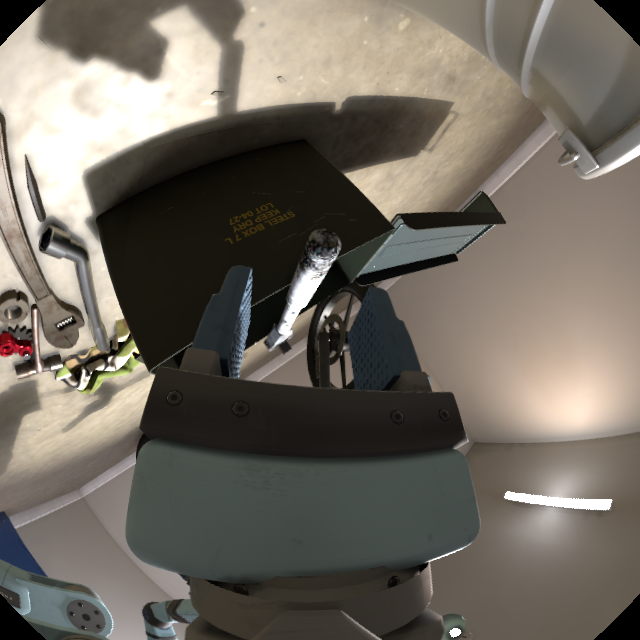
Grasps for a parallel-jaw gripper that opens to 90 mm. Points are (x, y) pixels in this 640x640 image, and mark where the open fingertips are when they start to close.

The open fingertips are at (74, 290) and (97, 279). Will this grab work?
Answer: Yes

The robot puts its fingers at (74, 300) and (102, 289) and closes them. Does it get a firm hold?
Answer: Yes

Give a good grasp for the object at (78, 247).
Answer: [[75, 300], [102, 288]]

